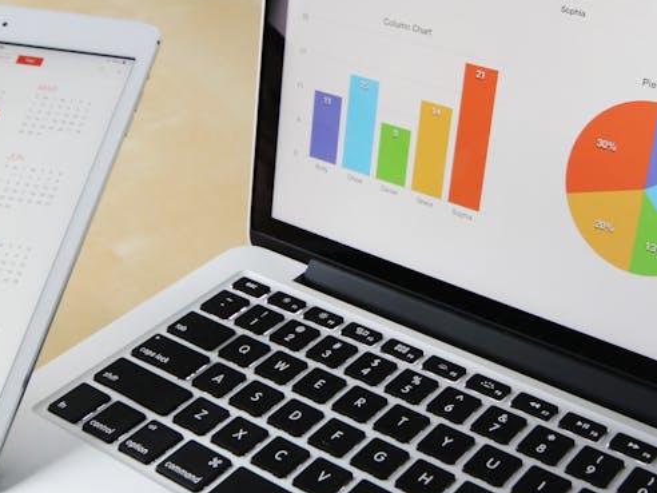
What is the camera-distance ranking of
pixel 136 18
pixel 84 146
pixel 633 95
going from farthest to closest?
pixel 136 18 > pixel 84 146 > pixel 633 95

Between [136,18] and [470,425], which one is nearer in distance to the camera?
[470,425]

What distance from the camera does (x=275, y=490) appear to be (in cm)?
47

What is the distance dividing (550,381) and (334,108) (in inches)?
7.7

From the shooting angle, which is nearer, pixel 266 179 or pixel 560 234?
pixel 560 234

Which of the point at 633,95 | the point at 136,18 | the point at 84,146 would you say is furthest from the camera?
the point at 136,18

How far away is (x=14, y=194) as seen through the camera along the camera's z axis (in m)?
0.56

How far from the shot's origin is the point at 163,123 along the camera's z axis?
2.85ft

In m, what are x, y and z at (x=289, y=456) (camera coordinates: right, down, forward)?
(-0.02, 0.10, 0.49)

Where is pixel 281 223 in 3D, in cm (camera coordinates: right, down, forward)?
(-3, -1, 63)

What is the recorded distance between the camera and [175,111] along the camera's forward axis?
89cm

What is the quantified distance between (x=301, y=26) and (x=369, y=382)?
0.21 meters

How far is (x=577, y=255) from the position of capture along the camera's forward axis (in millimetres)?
510

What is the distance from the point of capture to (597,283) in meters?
0.51

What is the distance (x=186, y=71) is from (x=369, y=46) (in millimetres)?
414

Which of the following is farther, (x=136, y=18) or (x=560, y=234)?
(x=136, y=18)

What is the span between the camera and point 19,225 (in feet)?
1.81

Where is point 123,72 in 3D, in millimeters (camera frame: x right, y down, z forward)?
(-113, -96, 580)

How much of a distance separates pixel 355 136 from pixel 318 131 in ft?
0.09

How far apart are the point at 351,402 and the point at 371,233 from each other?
12cm

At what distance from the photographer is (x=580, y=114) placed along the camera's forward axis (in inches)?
19.5

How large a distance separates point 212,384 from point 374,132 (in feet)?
0.53

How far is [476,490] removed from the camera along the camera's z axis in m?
0.46
